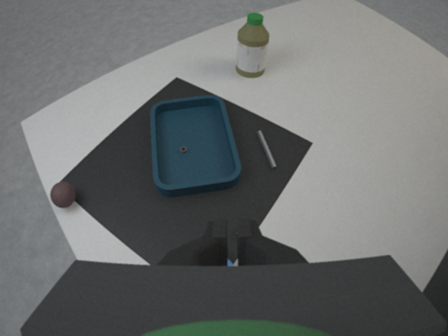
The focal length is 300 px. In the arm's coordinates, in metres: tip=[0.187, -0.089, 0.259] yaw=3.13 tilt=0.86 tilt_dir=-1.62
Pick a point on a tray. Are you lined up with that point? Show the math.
Tray: at (201, 143)
Where the gripper would land if lowered straight down: (224, 299)
Offset right in the picture: about -0.036 m
Offset up in the picture: about 0.242 m
Picture right, in the arm's axes = (cos(yaw), sin(yaw)) = (cos(3.13), sin(3.13)) = (-1.000, 0.012)
Picture up, in the arm's axes = (-sin(yaw), cos(yaw)) = (-0.012, -1.000)
Move = offset right * picture right + offset up * picture up = -0.036 * (-1.000, 0.012) + 0.242 * (-0.012, -1.000) = (0.033, -0.242) m
Target = tip + move = (0.187, -0.089) + (0.033, -0.242) = (0.220, -0.331) m
Distance to move = sqrt(0.033^2 + (-0.242)^2) = 0.244 m
Lined up (within 0.02 m)? 0.244 >= 0.02, so no
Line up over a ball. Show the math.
Ball: at (62, 194)
Where the gripper would land if lowered straight down: (224, 299)
Offset right in the picture: about -0.232 m
Offset up in the picture: about 0.123 m
Picture right, in the arm's axes = (cos(yaw), sin(yaw)) = (cos(3.13), sin(3.13)) = (-1.000, 0.012)
Picture up, in the arm's axes = (-sin(yaw), cos(yaw)) = (-0.012, -1.000)
Move = offset right * picture right + offset up * picture up = -0.232 * (-1.000, 0.012) + 0.123 * (-0.012, -1.000) = (0.231, -0.126) m
Target = tip + move = (0.187, -0.089) + (0.231, -0.126) = (0.418, -0.215) m
Distance to move = sqrt(0.231^2 + (-0.126)^2) = 0.263 m
Lined up to begin with (within 0.02 m)? 0.263 >= 0.02, so no
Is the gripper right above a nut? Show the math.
Nut: at (183, 151)
Where the gripper would land if lowered straight down: (224, 299)
Offset right in the picture: about -0.064 m
Offset up in the picture: about 0.222 m
Picture right, in the arm's axes = (cos(yaw), sin(yaw)) = (cos(3.13), sin(3.13)) = (-1.000, 0.012)
Picture up, in the arm's axes = (-sin(yaw), cos(yaw)) = (-0.012, -1.000)
Move = offset right * picture right + offset up * picture up = -0.064 * (-1.000, 0.012) + 0.222 * (-0.012, -1.000) = (0.061, -0.223) m
Target = tip + move = (0.187, -0.089) + (0.061, -0.223) = (0.248, -0.312) m
Distance to move = sqrt(0.061^2 + (-0.223)^2) = 0.231 m
Lined up (within 0.02 m)? 0.231 >= 0.02, so no
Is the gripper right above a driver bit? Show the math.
Driver bit: at (267, 150)
Where the gripper would land if lowered straight down: (224, 299)
Offset right in the picture: about 0.067 m
Offset up in the picture: about 0.228 m
Picture right, in the arm's axes = (cos(yaw), sin(yaw)) = (cos(3.13), sin(3.13)) = (-1.000, 0.012)
Picture up, in the arm's axes = (-sin(yaw), cos(yaw)) = (-0.012, -1.000)
Move = offset right * picture right + offset up * picture up = 0.067 * (-1.000, 0.012) + 0.228 * (-0.012, -1.000) = (-0.070, -0.227) m
Target = tip + move = (0.187, -0.089) + (-0.070, -0.227) = (0.117, -0.316) m
Distance to move = sqrt((-0.070)^2 + (-0.227)^2) = 0.238 m
Lined up (within 0.02 m)? 0.238 >= 0.02, so no
